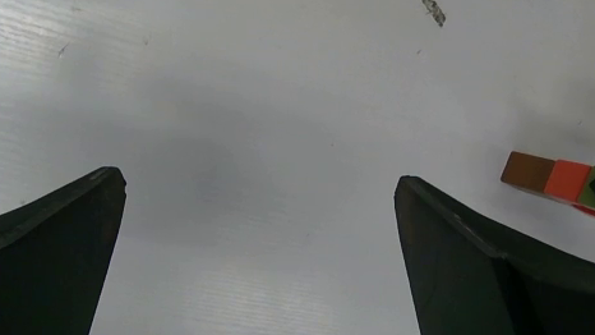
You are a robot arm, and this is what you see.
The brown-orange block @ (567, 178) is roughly 2.6 centimetres across.
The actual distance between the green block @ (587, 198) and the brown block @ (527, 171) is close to 6.8 centimetres.
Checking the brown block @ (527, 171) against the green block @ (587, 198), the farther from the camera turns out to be the brown block.
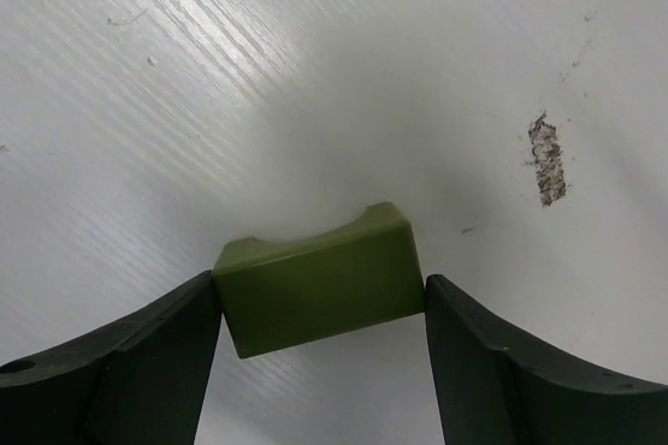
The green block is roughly 3.1 centimetres across.
